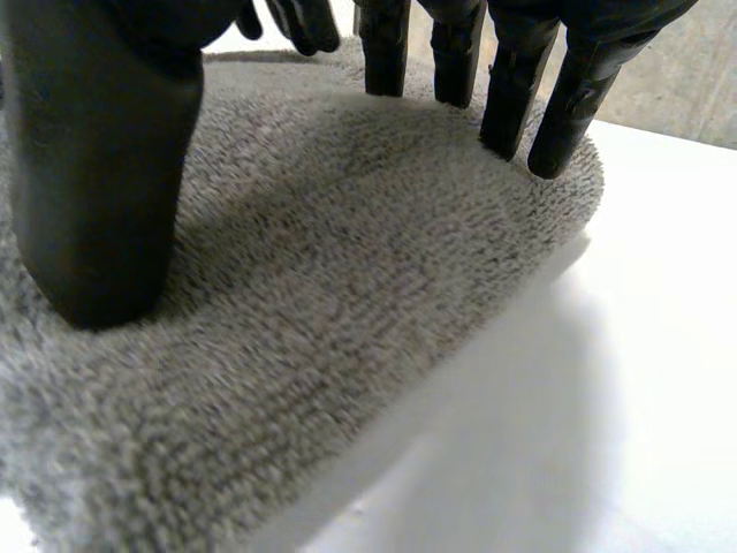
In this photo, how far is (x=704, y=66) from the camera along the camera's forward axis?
1.587ft

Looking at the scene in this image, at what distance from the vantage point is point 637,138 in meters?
0.490

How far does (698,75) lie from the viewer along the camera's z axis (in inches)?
19.27

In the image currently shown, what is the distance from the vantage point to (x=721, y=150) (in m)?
0.475

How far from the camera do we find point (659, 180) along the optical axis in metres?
0.376
